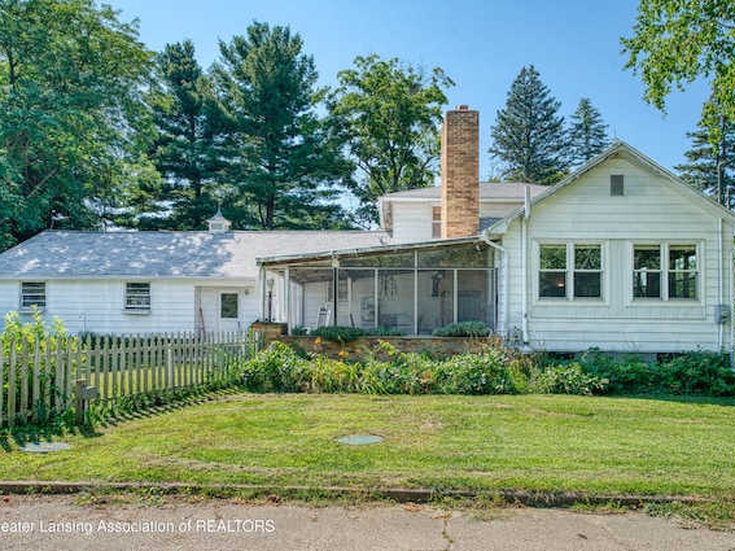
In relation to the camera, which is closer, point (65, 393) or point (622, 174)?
point (65, 393)

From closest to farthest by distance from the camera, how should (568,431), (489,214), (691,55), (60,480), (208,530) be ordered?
1. (208,530)
2. (60,480)
3. (568,431)
4. (691,55)
5. (489,214)

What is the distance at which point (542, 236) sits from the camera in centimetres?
1322

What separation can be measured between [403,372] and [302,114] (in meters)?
29.1

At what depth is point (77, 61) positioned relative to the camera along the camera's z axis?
2432 cm

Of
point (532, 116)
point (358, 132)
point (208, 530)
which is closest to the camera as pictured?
point (208, 530)

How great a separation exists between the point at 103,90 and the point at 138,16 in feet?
15.0

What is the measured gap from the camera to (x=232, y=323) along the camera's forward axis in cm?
2010

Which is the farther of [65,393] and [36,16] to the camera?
[36,16]

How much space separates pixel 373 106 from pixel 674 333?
25982 mm

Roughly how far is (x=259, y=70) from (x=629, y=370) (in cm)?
3112

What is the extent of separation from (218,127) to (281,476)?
113 feet

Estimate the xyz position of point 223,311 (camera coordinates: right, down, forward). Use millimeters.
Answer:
(-5321, 1341, 20358)

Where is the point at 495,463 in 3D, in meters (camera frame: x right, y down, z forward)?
(1.30, 1.90, 5.61)

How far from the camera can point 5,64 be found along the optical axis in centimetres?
2382

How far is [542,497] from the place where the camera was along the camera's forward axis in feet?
15.6

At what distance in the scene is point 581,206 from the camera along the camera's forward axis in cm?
1325

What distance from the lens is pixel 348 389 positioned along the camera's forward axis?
1060cm

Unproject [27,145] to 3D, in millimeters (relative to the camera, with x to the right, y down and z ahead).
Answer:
(-14386, -5490, 23202)

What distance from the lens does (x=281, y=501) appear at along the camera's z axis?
4.72 m

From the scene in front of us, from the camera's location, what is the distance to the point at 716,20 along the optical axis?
1217cm

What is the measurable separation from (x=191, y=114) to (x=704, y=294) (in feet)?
111

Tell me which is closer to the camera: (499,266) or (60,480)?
(60,480)
